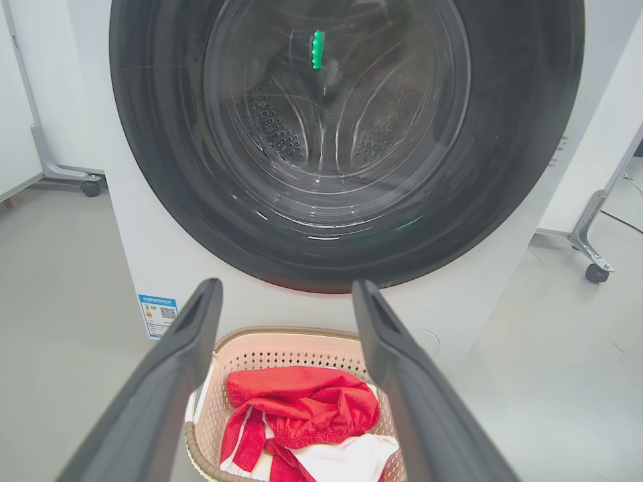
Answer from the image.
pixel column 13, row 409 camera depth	44.4 cm
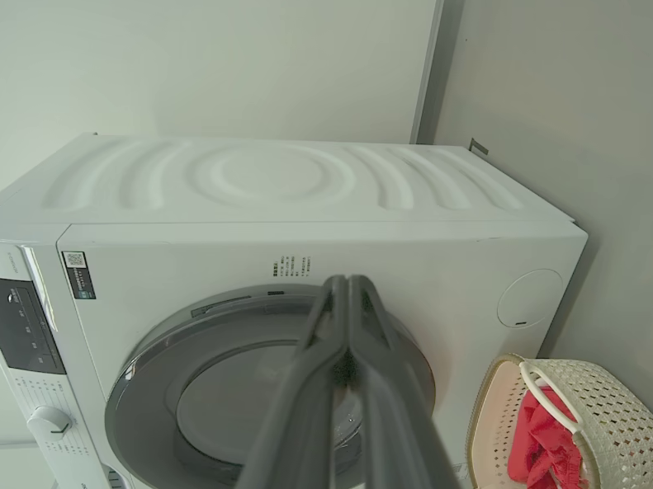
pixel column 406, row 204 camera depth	60.7 cm
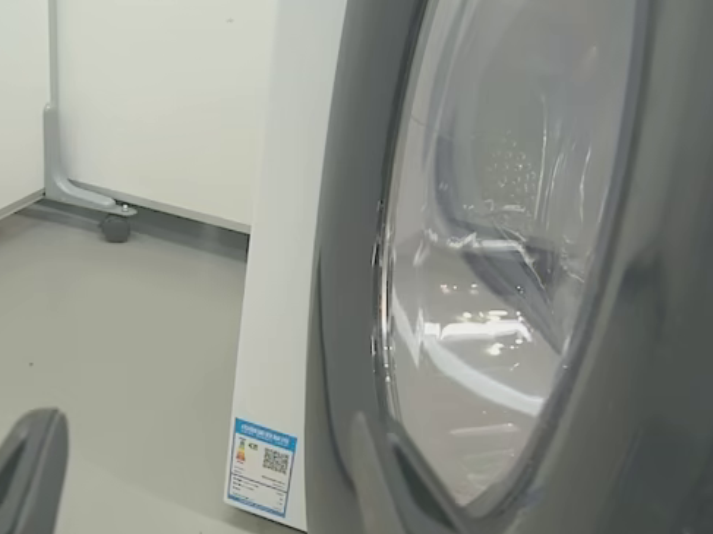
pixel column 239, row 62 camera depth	117.1 cm
